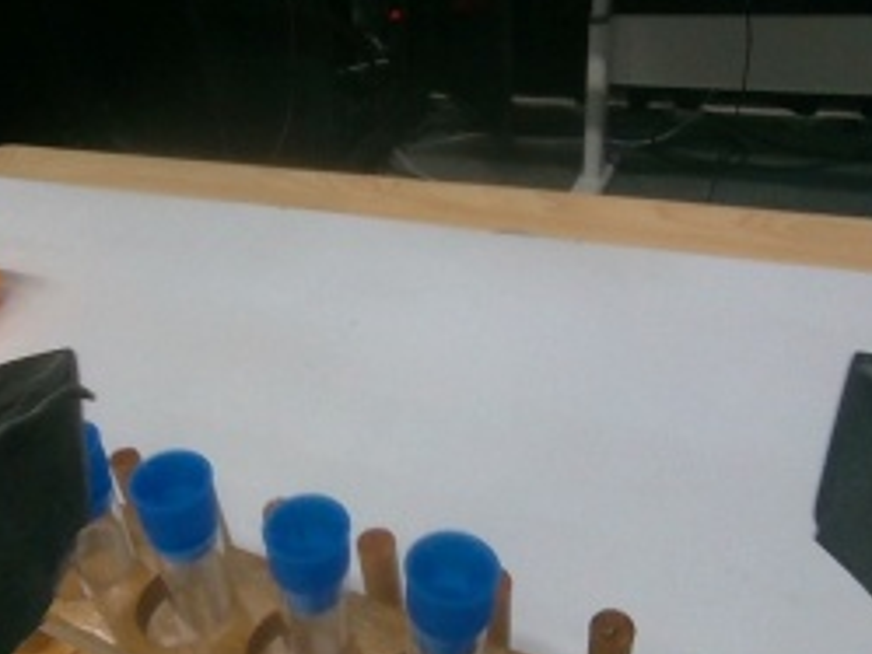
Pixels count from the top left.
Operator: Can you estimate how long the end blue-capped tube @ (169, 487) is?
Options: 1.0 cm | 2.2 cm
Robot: 2.2 cm
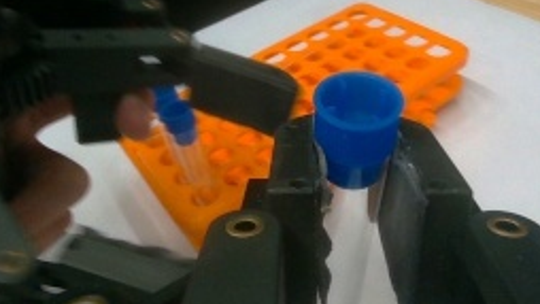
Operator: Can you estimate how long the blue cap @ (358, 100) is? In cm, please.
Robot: 1.9 cm.
